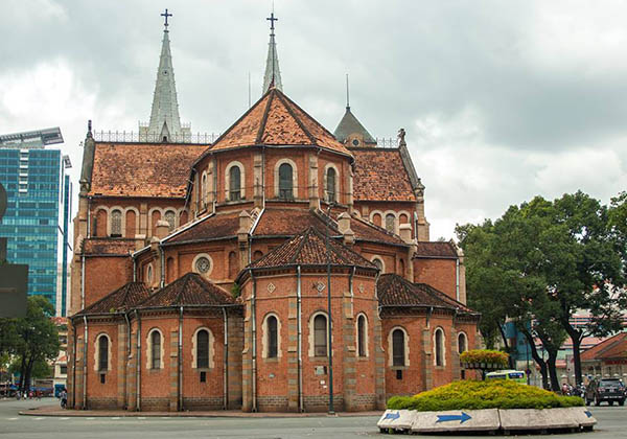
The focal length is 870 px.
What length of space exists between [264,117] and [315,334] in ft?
63.9

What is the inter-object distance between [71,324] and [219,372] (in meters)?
14.3

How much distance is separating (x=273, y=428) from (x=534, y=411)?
374 inches

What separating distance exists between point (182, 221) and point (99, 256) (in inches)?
402

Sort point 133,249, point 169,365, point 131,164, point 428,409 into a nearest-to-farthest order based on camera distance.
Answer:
point 428,409 → point 169,365 → point 133,249 → point 131,164

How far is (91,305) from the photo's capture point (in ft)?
181

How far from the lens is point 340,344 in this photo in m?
44.1

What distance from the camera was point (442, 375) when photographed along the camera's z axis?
163 ft

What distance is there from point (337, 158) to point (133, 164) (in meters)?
22.8

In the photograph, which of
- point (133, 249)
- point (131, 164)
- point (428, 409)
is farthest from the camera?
point (131, 164)

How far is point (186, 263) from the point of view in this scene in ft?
174

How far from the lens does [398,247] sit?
2152 inches

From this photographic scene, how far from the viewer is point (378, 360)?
46.2 metres

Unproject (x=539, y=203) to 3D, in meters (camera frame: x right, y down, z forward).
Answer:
(19.58, -1.40, 75.38)

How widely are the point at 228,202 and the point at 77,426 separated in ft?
82.9

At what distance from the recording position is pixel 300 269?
4419 cm

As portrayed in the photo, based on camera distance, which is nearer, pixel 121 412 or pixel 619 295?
pixel 121 412

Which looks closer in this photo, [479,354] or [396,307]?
[479,354]

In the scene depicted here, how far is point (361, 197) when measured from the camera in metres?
73.1

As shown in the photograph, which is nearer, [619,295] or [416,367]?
[416,367]

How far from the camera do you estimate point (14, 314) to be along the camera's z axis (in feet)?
37.9

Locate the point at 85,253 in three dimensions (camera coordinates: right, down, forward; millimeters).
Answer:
(-16084, 2392, 61344)

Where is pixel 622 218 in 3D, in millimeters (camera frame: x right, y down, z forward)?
(18062, -31, 50938)
